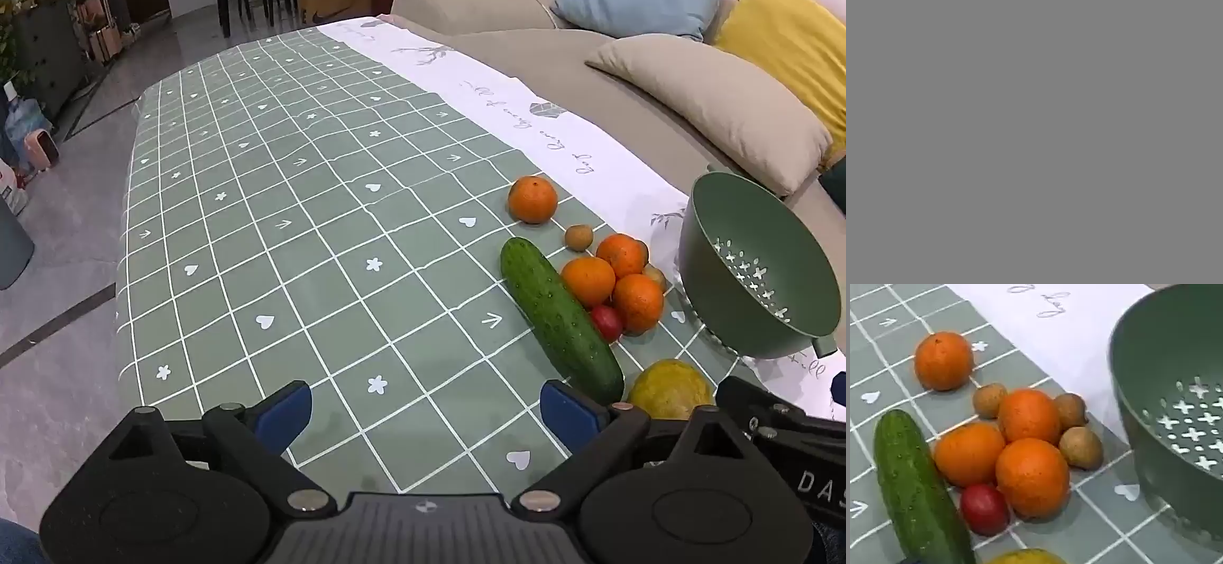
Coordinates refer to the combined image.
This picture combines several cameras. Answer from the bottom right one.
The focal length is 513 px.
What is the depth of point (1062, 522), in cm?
30.4
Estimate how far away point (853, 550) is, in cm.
28.3
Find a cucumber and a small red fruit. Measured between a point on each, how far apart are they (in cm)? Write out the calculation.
Cucumber: pixel (920, 498), depth ≈ 27.0 cm
Small red fruit: pixel (985, 507), depth ≈ 28.6 cm
Gap across the image ≈ 3.4 cm
Depth gap = 28.6 − 27.0 = 1.6 cm
Distance = √(gap across the image² + depth gap²) = √(3.4² + 1.6²) = 3.8 cm
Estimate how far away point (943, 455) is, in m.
0.30
